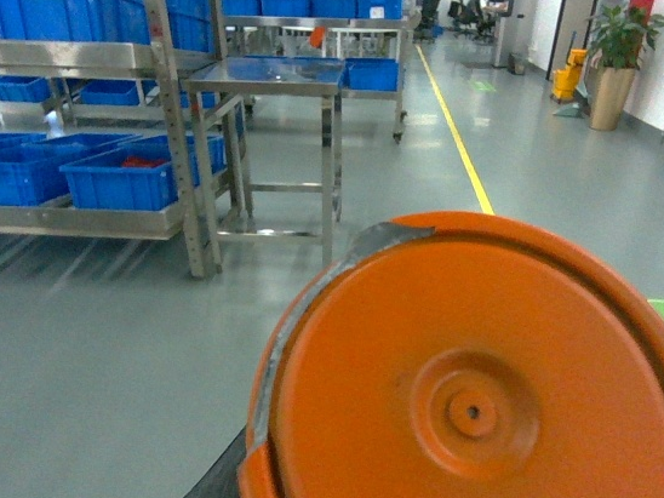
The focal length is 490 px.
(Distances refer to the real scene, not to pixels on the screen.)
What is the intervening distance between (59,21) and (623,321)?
179.1cm

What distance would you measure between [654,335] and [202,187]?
1954 millimetres

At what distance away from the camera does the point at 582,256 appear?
3.06 inches

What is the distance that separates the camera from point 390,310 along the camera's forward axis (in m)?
0.08

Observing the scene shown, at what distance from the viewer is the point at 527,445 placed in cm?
7.2

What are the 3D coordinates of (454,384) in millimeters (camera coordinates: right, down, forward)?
(20, 22, 77)

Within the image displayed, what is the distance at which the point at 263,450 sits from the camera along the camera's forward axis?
0.07m

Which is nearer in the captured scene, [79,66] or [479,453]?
[479,453]

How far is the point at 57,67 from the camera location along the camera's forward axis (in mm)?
1536

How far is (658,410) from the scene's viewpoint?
0.215ft

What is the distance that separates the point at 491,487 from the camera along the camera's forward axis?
0.07 meters

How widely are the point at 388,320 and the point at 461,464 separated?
2.5 centimetres

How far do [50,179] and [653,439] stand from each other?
84.75 inches

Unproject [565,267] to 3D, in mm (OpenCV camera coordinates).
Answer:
(35, 3, 71)

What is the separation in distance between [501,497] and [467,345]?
0.02 metres

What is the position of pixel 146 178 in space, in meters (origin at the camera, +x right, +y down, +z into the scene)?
(-0.647, -0.244, 1.746)

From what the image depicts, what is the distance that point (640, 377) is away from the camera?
0.07m

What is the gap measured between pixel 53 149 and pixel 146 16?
2.654 feet

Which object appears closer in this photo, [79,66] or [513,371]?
[513,371]

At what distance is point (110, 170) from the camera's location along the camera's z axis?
174.1cm
